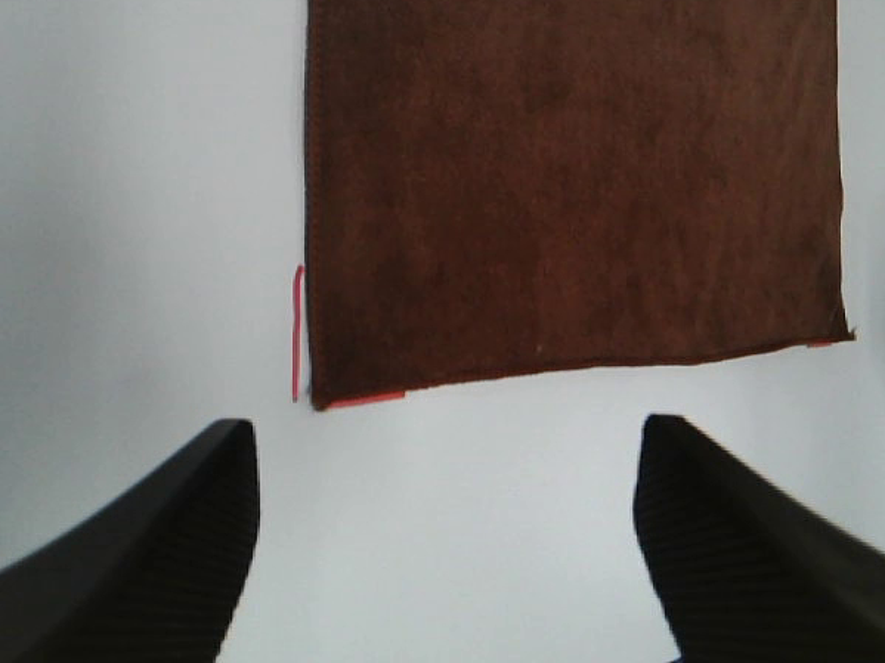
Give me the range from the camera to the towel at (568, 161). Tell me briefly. 0.281 meters or so.
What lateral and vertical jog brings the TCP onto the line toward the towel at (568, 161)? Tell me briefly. 0.049 meters to the right and 0.014 meters up, then it's aligned.
